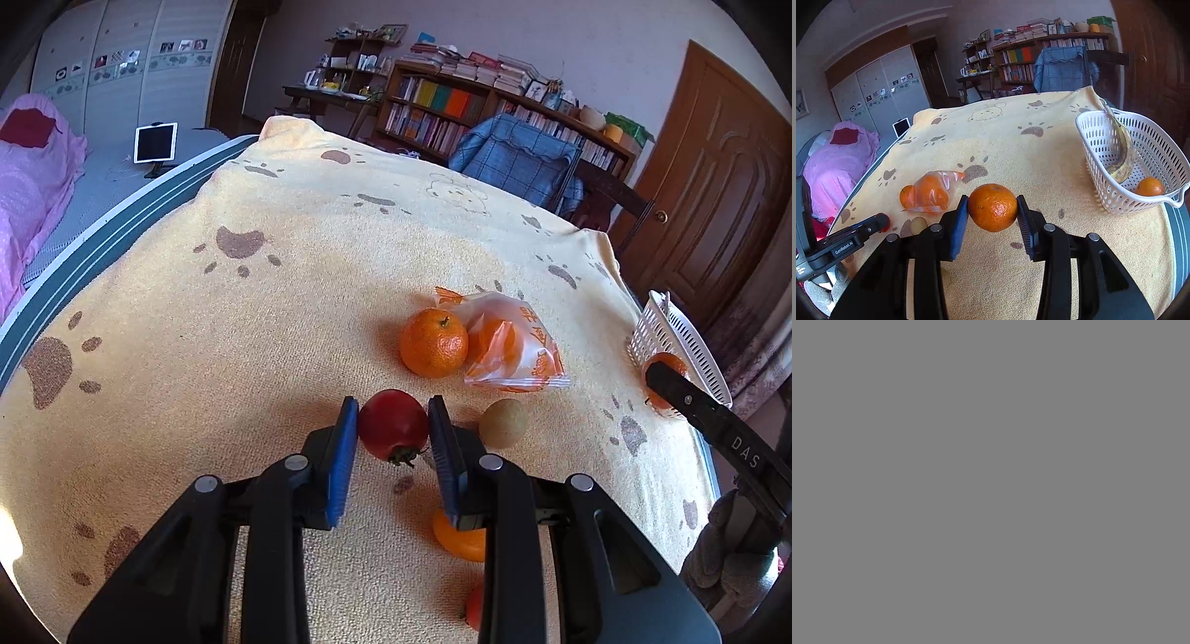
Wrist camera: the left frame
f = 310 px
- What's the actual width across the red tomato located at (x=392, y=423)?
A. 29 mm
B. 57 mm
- A
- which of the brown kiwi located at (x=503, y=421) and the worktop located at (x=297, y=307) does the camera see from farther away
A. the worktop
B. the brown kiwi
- A
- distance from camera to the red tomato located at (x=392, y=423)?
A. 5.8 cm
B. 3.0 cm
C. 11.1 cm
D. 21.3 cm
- C
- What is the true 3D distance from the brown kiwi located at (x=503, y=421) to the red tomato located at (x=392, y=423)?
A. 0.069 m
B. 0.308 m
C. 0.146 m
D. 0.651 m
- A
